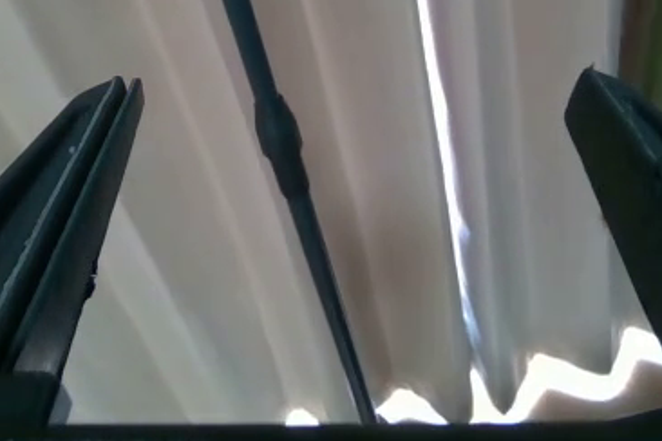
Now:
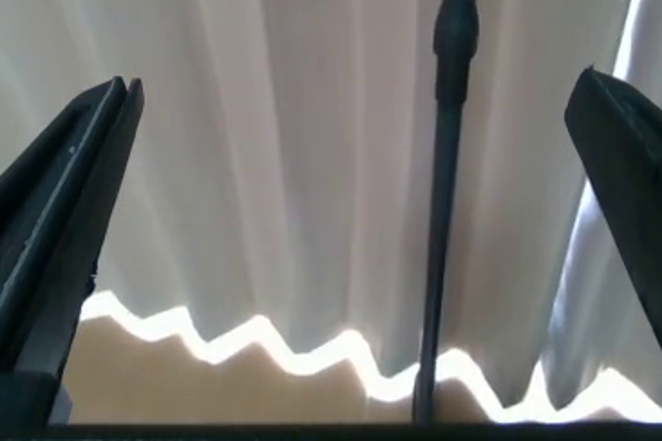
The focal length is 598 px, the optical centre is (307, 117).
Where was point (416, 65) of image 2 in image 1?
[261, 153]
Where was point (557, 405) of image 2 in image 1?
[503, 409]
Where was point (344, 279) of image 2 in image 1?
[269, 367]
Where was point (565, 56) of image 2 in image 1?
[389, 103]
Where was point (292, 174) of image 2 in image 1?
[179, 290]
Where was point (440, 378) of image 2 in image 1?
[392, 422]
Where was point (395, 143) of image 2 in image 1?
[268, 227]
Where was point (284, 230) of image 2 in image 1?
[192, 345]
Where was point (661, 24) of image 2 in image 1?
[456, 54]
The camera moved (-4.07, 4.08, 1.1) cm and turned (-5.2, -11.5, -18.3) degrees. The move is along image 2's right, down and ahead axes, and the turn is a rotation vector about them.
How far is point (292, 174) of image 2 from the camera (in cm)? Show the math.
Match in image 1: (179, 290)
Lens distortion: small
Corrected for the turn = (179, 290) rotated by (5.2, 11.5, 18.3) degrees = (263, 201)
Disparity in x = 263 - 292 = -29 px
Pixels from centre = 263 - 307 = -44 px
Depth = (focal length * move right - pixels from centre * move ahead) / disparity = (598 * (-4.07) - (-44) * 1.1) / (-29) = (-2433.86 - (-48.4)) / (-29) = -2385.46 / (-29) = 82.3 cm
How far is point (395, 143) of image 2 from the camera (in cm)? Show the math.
Match in image 1: (268, 227)
Lens distortion: small
Corrected for the turn = (268, 227) rotated by (5.2, 11.5, 18.3) degrees = (363, 174)
Disparity in x = 363 - 395 = -32 px
Pixels from centre = 363 - 307 = 56 px
Depth = (focal length * move right - pixels from centre * move ahead) / disparity = (598 * (-4.07) - 56 * 1.1) / (-32) = (-2433.86 - 61.6) / (-32) = -2495.46 / (-32) = 78.0 cm
